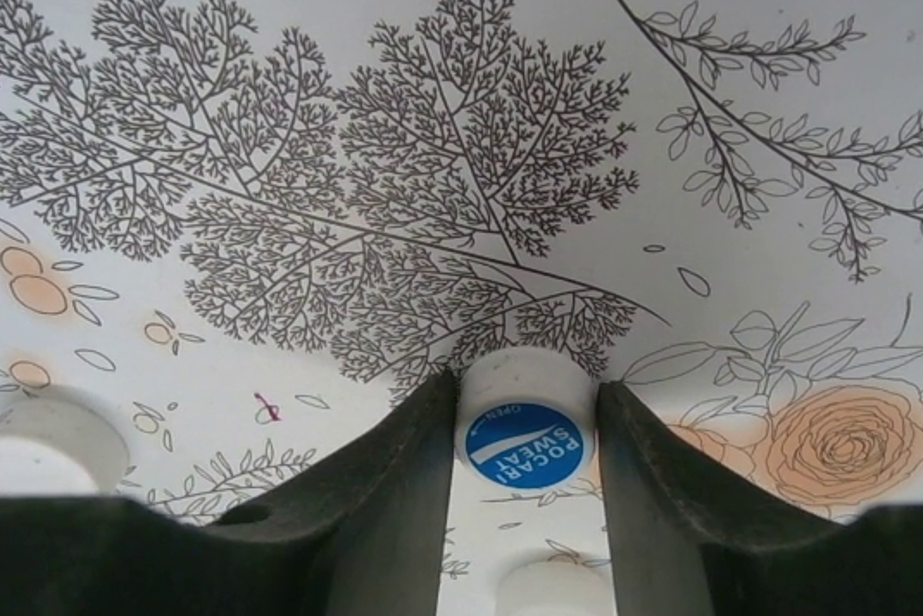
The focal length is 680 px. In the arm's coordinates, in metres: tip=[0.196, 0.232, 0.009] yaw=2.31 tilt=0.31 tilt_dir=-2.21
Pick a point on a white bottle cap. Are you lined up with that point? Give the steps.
White bottle cap: pixel (523, 442)
Going straight down, the gripper lands at: (525, 391)
Gap right in the picture ≈ 0.001 m
Gap up in the picture ≈ -0.002 m
Picture right, in the arm's axes = (cos(yaw), sin(yaw)) = (cos(2.31), sin(2.31)) = (-0.674, 0.739)
Picture up, in the arm's axes = (-sin(yaw), cos(yaw)) = (-0.739, -0.674)
Move = gap right × picture right + gap up × picture up = 0.001 × (-0.674, 0.739) + (-0.002) × (-0.739, -0.674) = (0.001, 0.002) m
Target = tip + move = (0.196, 0.232) + (0.001, 0.002) = (0.197, 0.234) m
Distance to move = √(0.001² + 0.002²) = 0.002 m
Lined up (within 0.02 m)? 0.002 < 0.02, so yes
